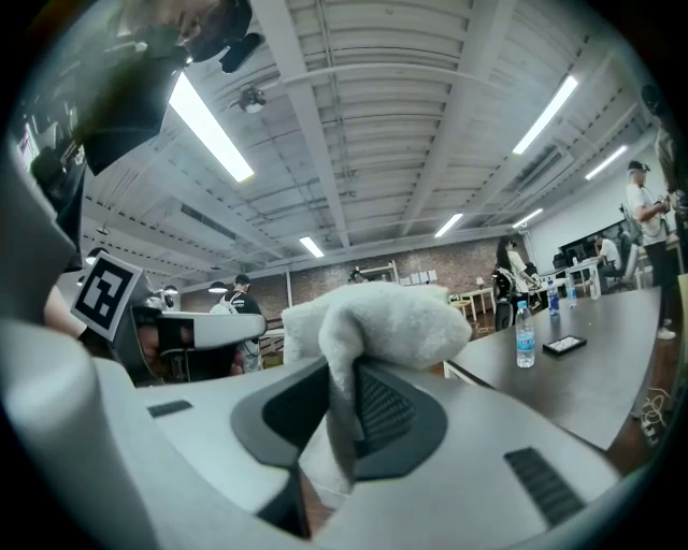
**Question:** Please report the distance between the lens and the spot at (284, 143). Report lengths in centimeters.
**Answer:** 162.4 centimeters.

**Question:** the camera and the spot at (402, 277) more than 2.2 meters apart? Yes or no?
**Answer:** Yes.

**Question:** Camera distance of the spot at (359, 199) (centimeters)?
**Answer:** 311.3 centimeters.

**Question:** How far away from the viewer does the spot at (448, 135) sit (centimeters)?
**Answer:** 146.7 centimeters.

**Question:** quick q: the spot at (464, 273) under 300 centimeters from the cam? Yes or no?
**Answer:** No.

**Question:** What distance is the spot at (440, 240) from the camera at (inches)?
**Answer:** 189.3 inches.

